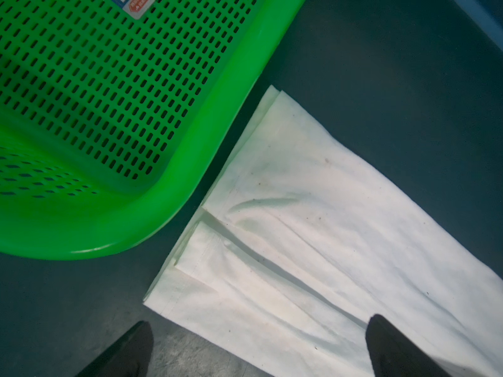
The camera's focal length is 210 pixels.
Is the white cloth near (307, 248) located left or right of the gripper in the camera view?
1: left
2: right
2
Moving the white cloth near (307, 248) horizontally to reach the bright green perforated basket near (101, 100): right or left?
1: right
2: left
2
For the gripper to reach the bright green perforated basket near (101, 100), is the correct image-space direction down or up?
1: up
2: down
1
In screen terms, is the white cloth near (307, 248) up or down from the bright green perforated basket near (101, 100)?
1: up
2: down
2
